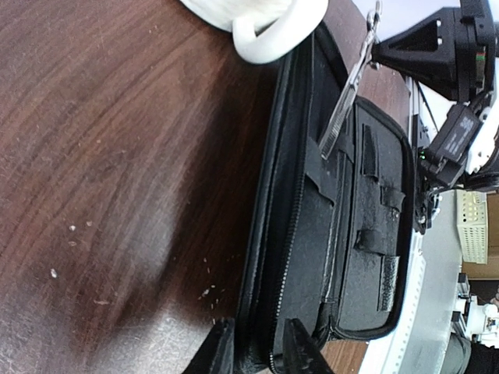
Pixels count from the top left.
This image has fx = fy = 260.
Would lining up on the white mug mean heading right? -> Yep
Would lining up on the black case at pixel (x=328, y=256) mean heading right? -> Yep
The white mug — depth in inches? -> 4.2 in
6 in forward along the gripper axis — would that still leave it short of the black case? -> Nope
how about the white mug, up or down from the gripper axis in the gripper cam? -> Up
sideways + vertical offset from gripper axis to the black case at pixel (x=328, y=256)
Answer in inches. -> 1.9 in right, 1.0 in down
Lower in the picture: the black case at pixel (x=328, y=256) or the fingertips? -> The fingertips
